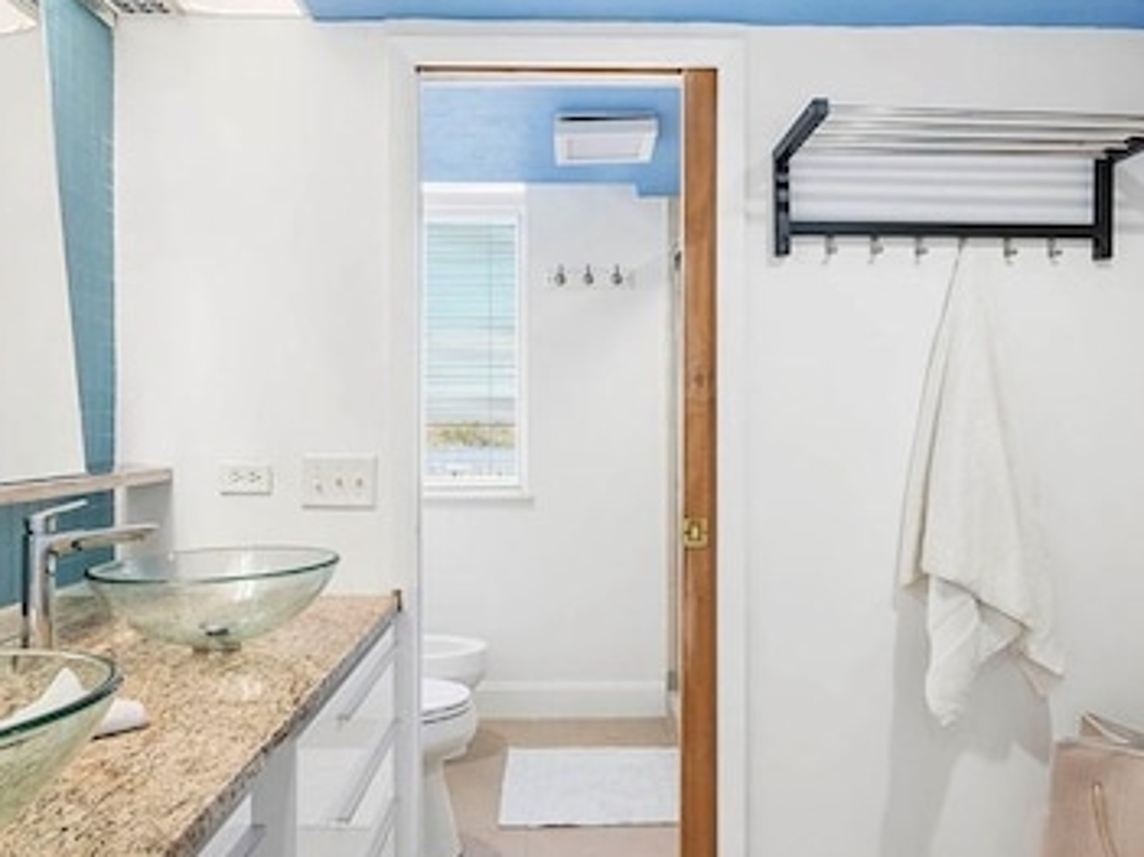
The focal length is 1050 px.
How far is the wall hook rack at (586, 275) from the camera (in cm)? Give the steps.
Edge pixels: (547, 275), (636, 274)
Real span ≈ 35.6 cm
Apparent span = √((636 − 547)² + (275 − 274)²) = 89 px
Depth = focal length × real span / apparent span = 1050 × 35.6 / 89 = 420.0 cm
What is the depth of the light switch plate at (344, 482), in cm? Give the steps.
Edge pixels: (301, 480), (378, 480)
Real span ≈ 17.1 cm
Apparent span = 378 − 301 = 77 px
Depth = focal length × real span / apparent span = 1050 × 17.1 / 77 = 233.2 cm
